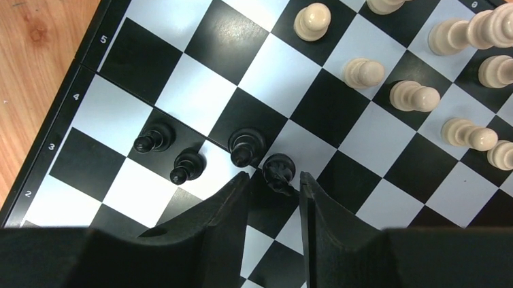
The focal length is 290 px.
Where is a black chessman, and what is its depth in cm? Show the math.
Pixel: (189, 162)
Edges: (175, 159), (197, 177)
Size in pixels = √((197 - 175)² + (177 - 159)²) = 28 px
Actual size ≈ 1.5 cm
Depth = focal length · actual size / size in pixels = 290 · 1.5 / 28 = 15.5 cm
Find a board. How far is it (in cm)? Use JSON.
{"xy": [195, 60], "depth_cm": 14.7}
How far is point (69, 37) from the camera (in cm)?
15.7
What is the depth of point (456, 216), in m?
0.17
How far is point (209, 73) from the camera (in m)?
0.15
